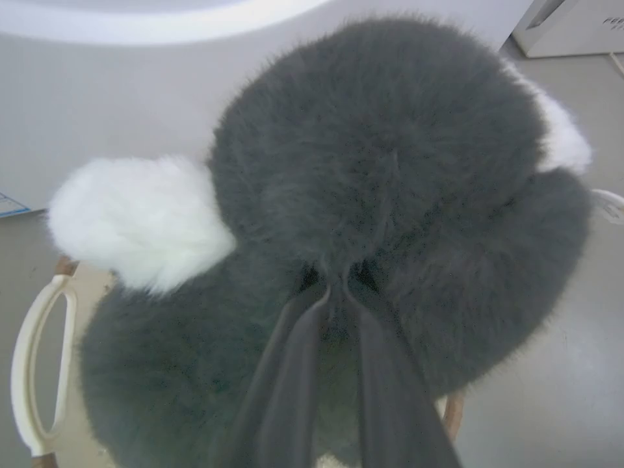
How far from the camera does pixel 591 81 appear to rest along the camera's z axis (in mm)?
613

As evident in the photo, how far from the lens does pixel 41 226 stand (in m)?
0.442

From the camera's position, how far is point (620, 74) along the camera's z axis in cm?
62.5

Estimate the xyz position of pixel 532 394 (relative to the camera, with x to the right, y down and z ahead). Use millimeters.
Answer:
(283, 208, 380)

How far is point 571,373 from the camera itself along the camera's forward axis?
391mm

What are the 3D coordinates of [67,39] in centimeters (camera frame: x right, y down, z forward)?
(-16.6, -13.2, 22.1)

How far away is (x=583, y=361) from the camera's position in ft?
1.302

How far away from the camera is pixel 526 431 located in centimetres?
36.4

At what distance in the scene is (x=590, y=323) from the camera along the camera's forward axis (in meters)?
0.417

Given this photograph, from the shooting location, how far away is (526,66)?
61.4cm

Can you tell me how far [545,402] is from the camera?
377mm

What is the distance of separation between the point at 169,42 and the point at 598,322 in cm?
61.6

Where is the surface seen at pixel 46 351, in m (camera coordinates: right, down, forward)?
(-0.296, 0.131, 0.376)
